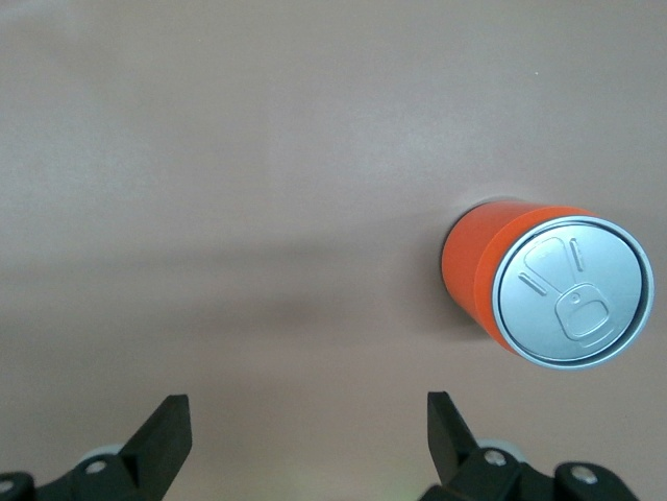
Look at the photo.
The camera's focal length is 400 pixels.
jaws-to-orange can translation: Right: 0.24m, up: 0.00m, forward: 0.26m.
